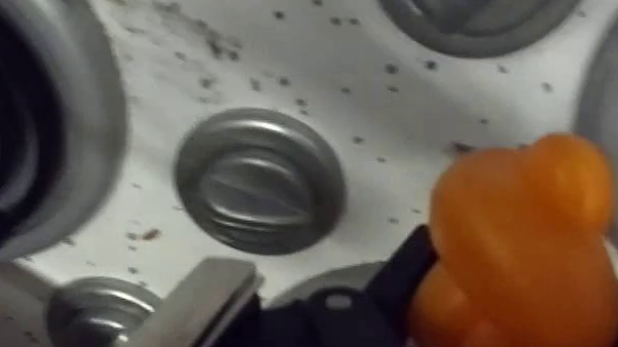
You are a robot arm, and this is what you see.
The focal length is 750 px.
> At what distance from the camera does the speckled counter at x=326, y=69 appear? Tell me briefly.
About 210 mm from the camera.
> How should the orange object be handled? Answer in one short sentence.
Hold it gently but securely, since its smooth surface could slip.
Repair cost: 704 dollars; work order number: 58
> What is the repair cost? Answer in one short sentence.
The repair cost is 704 dollars.
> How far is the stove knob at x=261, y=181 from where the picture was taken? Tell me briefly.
Approximately 229 mm.
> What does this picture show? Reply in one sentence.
It shows a close-up of a pale surface with dark specks and round metallic fittings, with a glossy orange object and part of a gripper in front.
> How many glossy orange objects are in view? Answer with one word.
One
